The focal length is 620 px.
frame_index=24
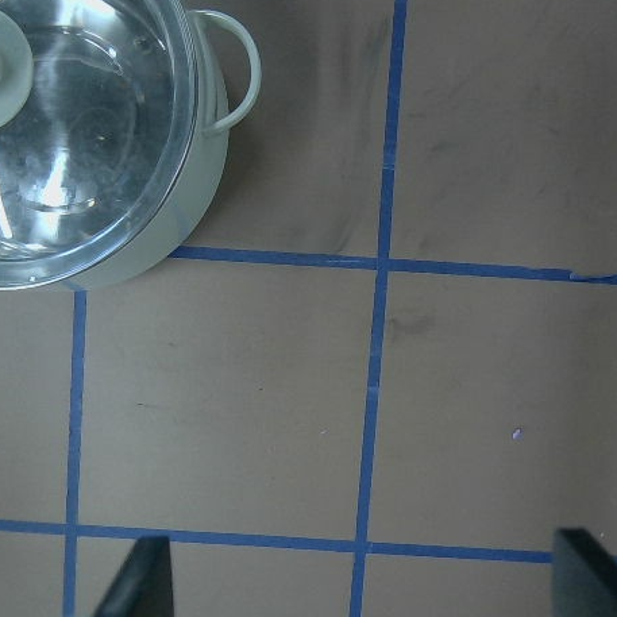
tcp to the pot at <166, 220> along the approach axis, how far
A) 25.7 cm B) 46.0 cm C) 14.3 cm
A)
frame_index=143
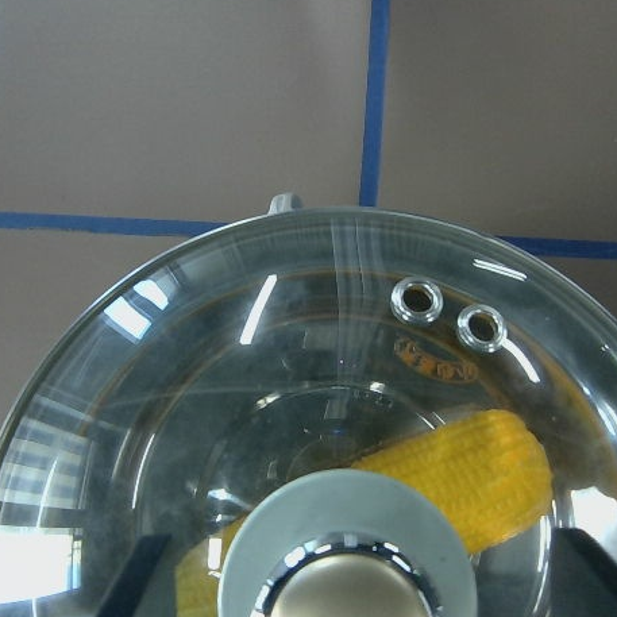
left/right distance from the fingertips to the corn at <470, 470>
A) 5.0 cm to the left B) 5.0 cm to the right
B)
